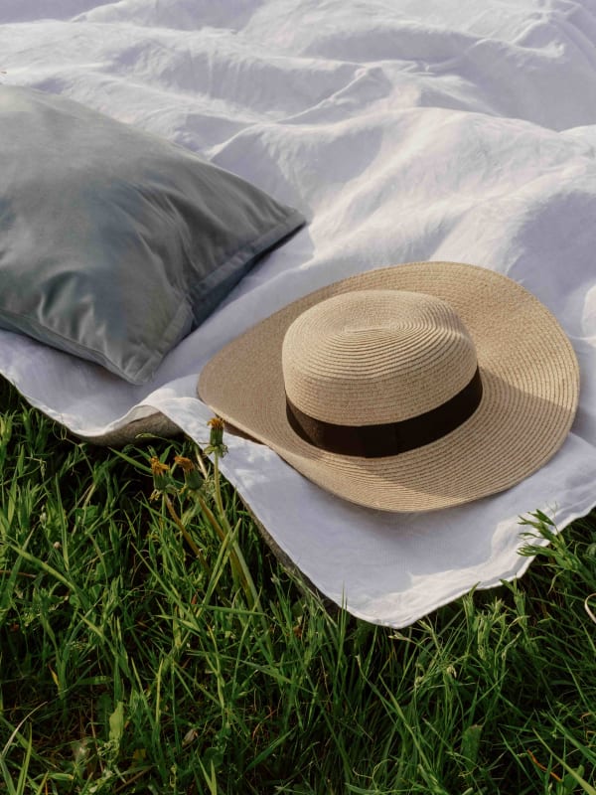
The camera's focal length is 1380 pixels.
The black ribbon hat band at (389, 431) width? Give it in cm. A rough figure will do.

~3 cm

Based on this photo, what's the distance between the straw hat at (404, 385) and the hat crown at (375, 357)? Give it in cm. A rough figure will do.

~4 cm

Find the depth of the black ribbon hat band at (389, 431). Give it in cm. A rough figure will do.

~132 cm

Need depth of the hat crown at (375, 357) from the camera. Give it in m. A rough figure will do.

~1.31 m

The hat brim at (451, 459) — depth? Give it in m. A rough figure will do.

~1.32 m

